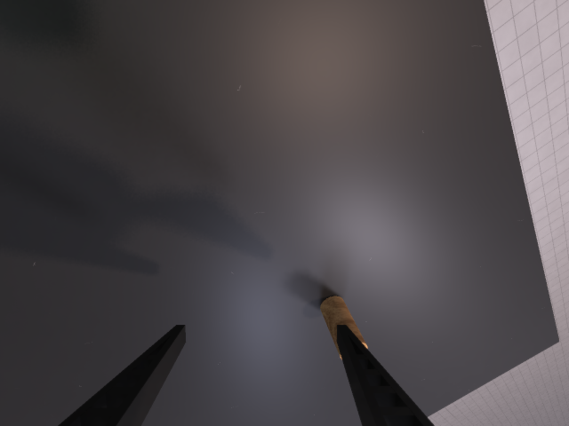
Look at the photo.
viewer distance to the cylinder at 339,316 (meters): 0.21
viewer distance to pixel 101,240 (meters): 0.17
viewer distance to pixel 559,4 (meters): 0.77
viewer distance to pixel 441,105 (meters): 0.17
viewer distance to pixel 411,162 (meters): 0.19
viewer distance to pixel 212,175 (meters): 0.16
